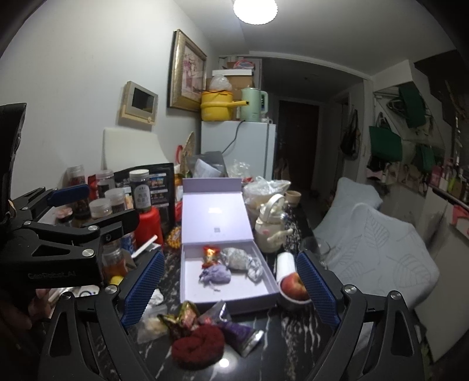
1. Okay, and how long is the purple pouch at (217, 274)?
8.5cm
2. From this vantage point, how far off is the apple at (293, 286)?
35.1cm
3. The purple pouch at (217, 274) — depth?
44.8cm
